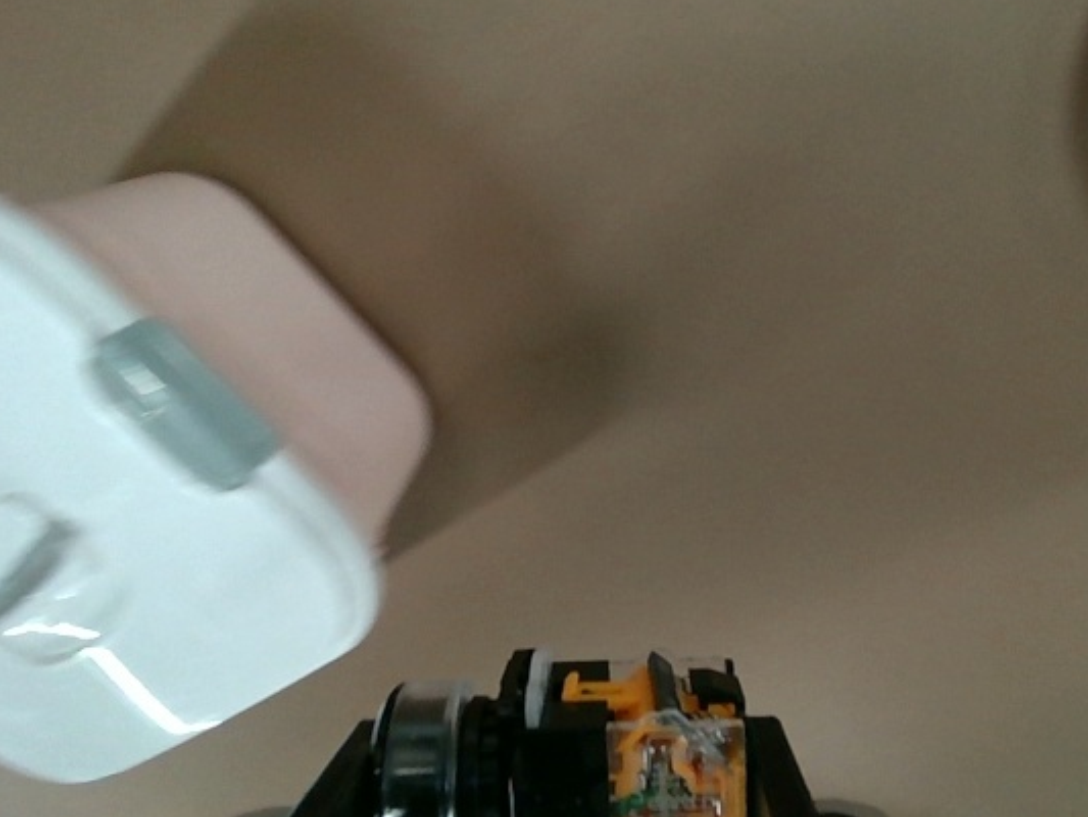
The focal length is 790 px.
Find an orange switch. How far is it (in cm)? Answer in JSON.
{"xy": [625, 789], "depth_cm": 13.4}
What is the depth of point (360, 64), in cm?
35.1
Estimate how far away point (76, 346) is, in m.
0.274
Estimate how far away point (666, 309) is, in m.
0.390
